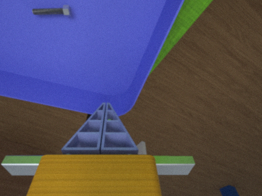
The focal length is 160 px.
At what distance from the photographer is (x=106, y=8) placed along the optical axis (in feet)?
0.727

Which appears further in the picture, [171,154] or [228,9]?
[171,154]

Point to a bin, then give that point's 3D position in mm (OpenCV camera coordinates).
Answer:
(69, 46), at (-99, -82, 253)

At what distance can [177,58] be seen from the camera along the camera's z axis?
1.130 metres

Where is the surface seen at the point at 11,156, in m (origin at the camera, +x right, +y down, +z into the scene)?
(-0.072, 0.035, 0.093)

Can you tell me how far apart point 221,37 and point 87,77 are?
1059 millimetres

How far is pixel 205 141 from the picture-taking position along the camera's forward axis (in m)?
1.772

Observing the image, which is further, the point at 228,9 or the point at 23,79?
the point at 228,9

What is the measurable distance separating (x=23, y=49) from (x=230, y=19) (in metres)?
1.126

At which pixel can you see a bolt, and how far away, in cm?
[54, 11], 21.1 cm

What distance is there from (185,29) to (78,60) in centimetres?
17.8

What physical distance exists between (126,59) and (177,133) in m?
1.528

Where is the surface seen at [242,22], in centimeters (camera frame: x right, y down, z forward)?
(66.4, -45.3, 100.0)

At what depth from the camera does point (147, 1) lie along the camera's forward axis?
21.9cm

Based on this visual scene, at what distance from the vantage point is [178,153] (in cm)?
190.1

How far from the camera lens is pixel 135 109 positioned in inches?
56.09

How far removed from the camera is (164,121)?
5.046 ft

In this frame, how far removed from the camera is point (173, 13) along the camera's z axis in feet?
0.603
